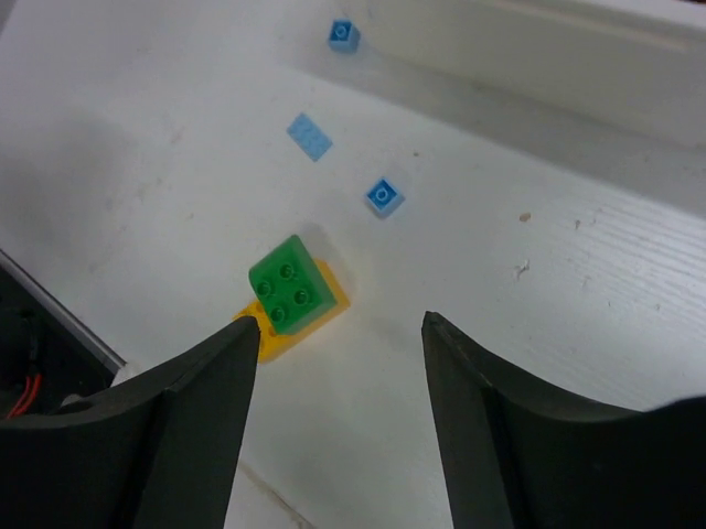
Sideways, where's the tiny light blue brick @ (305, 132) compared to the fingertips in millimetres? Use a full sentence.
The side-to-side move that centers the gripper on the tiny light blue brick @ (305, 132) is 26 millimeters to the left.
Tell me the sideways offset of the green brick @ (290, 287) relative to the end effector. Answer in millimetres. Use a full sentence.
The arm's lateral step to align the jaws with the green brick @ (290, 287) is 28 millimeters to the left.
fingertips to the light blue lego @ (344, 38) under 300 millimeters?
Yes
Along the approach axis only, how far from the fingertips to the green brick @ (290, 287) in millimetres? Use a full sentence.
Only counting the approach direction, the green brick @ (290, 287) is forward of the fingertip plane by 56 millimeters.
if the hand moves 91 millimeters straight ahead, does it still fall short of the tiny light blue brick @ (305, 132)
Yes
